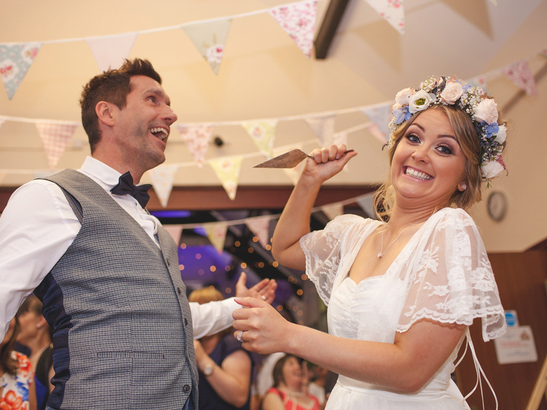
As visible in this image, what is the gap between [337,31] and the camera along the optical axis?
4037 millimetres

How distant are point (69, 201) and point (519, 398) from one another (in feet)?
11.3

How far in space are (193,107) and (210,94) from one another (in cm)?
21

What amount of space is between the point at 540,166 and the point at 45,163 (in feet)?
13.9

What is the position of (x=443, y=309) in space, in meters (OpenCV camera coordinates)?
(0.42, 0.26, 1.17)

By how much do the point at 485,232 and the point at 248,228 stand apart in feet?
7.74

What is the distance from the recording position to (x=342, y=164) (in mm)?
1700

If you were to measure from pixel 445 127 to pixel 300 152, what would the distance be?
18.6 inches

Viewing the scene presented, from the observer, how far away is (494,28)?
389 centimetres

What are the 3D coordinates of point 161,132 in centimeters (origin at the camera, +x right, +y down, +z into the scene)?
(-48, -31, 198)

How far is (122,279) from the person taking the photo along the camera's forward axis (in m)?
1.42

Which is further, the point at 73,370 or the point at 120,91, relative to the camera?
the point at 120,91

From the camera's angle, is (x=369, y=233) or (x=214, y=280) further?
(x=214, y=280)

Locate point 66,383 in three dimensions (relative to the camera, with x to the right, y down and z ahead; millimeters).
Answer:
(-585, 506, 1320)

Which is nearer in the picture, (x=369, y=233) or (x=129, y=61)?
(x=369, y=233)

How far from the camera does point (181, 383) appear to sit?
56.4 inches

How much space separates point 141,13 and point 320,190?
2260mm

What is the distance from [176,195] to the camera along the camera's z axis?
4.50 meters

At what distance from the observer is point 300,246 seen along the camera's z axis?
5.92 feet

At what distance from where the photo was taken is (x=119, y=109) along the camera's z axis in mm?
1937

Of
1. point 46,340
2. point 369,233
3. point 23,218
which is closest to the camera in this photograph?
point 23,218

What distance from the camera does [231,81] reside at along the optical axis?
435 cm

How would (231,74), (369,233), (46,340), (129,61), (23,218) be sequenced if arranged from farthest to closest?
(231,74) > (46,340) > (129,61) > (369,233) > (23,218)
